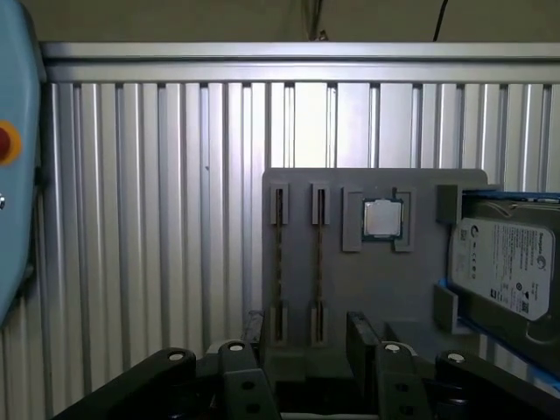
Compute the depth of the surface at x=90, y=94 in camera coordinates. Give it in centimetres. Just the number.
32.2
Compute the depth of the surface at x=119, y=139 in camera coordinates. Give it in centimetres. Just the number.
32.5
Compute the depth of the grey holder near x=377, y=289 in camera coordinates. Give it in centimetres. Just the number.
32.1
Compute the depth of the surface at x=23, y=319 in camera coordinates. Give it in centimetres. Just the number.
33.7
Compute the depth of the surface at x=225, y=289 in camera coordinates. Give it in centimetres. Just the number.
33.1
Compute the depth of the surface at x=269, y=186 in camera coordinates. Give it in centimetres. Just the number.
31.2
